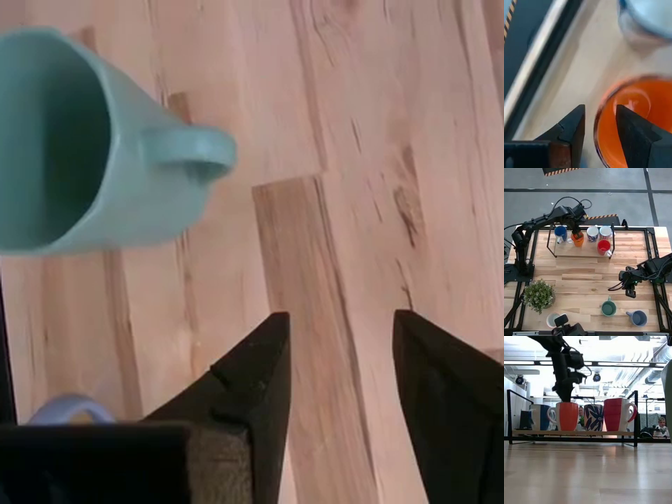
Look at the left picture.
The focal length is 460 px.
[request] Which way is the green mug at (42, 140) from the hand, and how far along each of the hand's axes (meters)?
[reply] 0.139 to the left, then 0.030 up, then 0.131 forward
